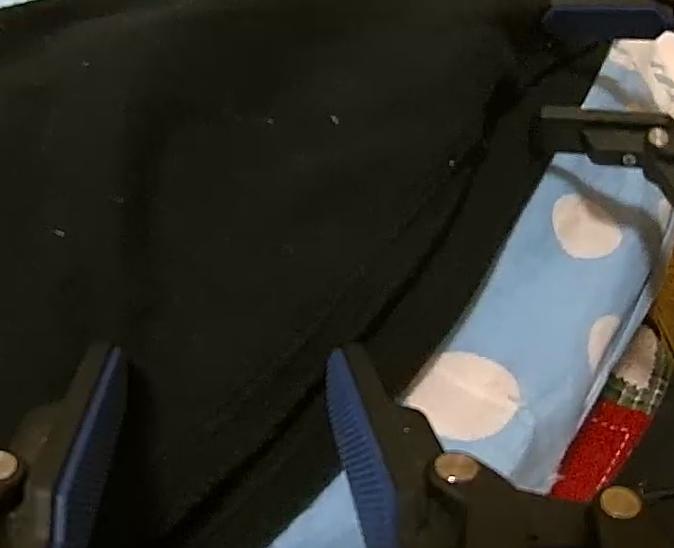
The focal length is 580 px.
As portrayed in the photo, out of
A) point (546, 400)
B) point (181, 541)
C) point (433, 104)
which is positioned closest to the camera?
point (181, 541)

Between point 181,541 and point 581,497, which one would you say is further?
point 581,497

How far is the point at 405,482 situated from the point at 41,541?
0.052 meters

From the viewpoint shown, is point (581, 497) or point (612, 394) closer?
point (581, 497)

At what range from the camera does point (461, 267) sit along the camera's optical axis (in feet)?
0.550

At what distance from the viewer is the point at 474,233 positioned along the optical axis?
175mm

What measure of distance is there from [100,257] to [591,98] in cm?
21.7

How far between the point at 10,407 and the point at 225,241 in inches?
2.61

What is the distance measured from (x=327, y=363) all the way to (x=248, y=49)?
0.102 m

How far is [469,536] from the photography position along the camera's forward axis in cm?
6.9

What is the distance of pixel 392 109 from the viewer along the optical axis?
17.9 centimetres

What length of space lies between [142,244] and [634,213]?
0.604 feet

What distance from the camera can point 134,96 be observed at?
14.2 centimetres

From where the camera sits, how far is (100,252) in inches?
4.94

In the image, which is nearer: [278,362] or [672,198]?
[278,362]

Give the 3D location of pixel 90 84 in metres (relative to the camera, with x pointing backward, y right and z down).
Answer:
(-0.140, -0.067, -0.052)

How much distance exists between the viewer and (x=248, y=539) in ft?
0.374

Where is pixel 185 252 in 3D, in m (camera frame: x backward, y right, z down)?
(-0.137, -0.037, -0.005)

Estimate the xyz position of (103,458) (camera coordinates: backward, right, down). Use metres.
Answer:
(-0.091, -0.039, 0.033)

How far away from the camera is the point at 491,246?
0.177 meters

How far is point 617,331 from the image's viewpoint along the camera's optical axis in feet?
0.581

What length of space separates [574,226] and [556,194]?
0.048 ft

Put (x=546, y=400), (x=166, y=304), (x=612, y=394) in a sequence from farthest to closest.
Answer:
(x=612, y=394), (x=546, y=400), (x=166, y=304)
